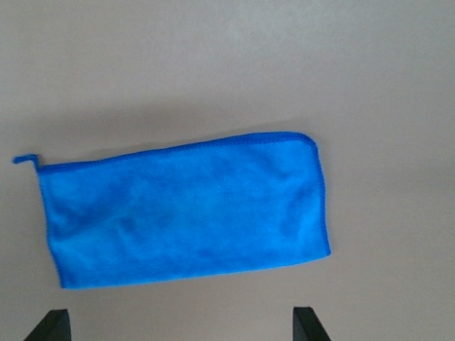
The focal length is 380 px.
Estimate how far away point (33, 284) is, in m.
0.433
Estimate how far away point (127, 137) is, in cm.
38.6
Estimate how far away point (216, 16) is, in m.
0.350
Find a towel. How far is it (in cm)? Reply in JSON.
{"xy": [186, 214], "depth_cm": 40.5}
